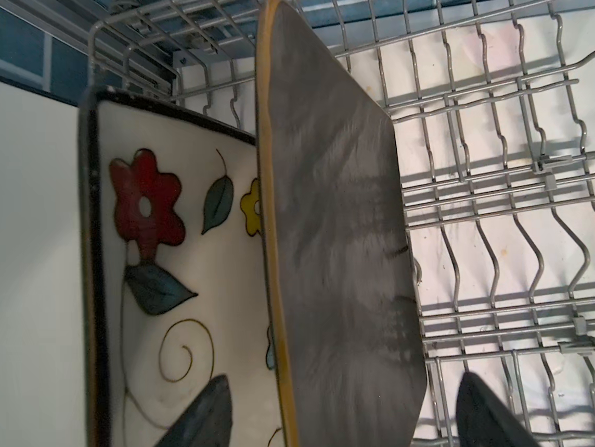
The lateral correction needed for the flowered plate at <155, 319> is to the left.
